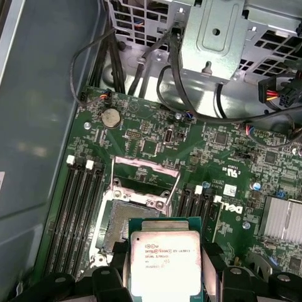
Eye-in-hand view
Input: What's the range from the camera to the cpu at <165, 265>? A rough figure will do.
Output: Seen from the camera, the cpu at <165, 265> lies at a depth of 146 millimeters.
Input: please estimate depth for the point at <74, 48>
A rough figure will do.
Output: Measured from the camera, the point at <74, 48> is 232 millimeters away.
Input: What's the camera's distance to the case wall at <31, 113>? A rough figure will do.
Output: By my estimate, the case wall at <31, 113> is 181 millimeters from the camera.
Input: What's the depth to the point at <24, 112>? A rough figure will do.
Output: From the viewpoint of this photo, the point at <24, 112> is 170 millimeters away.
Input: Measured from the camera, is the point at <268, 266> farther than the point at <55, 260>? True or false?
Output: False.
Input: Tell me the distance from the viewpoint to the point at <236, 101>. A rough figure will do.
Output: The distance between the lens and the point at <236, 101> is 292 millimeters.
Input: how far away is the point at <236, 101> from the case wall at <31, 113>
A rough figure will do.
Output: The direct distance between the case wall at <31, 113> and the point at <236, 101> works out to 221 millimeters.
Input: Is the point at <82, 219> nearer than 100 millimeters to the camera or not? True or false?
Output: False.
